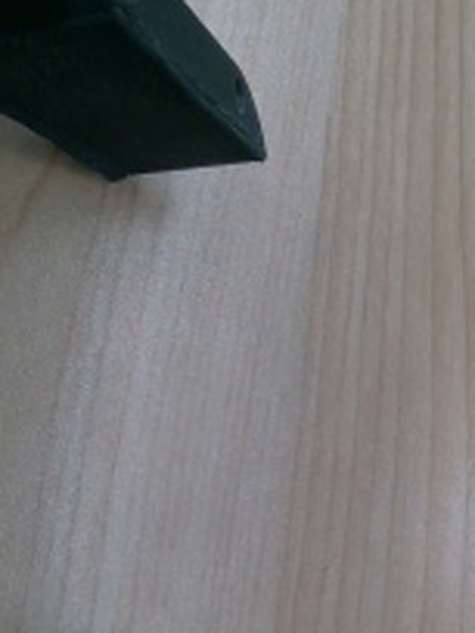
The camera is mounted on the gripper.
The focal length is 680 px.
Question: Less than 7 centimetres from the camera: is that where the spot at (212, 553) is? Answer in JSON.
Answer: {"estimate": false}

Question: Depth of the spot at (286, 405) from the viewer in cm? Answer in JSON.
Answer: {"estimate_cm": 11.3}

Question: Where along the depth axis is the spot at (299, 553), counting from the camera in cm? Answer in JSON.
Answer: {"estimate_cm": 11.1}

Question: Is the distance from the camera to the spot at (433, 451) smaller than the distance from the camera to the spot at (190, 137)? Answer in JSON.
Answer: {"estimate": false}

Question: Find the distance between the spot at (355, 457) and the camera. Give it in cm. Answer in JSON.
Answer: {"estimate_cm": 11.7}

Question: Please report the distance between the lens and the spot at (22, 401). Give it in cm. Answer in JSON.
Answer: {"estimate_cm": 9.5}

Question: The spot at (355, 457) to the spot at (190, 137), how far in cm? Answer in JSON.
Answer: {"estimate_cm": 6.3}

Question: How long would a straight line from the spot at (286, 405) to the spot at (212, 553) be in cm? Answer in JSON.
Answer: {"estimate_cm": 2.7}

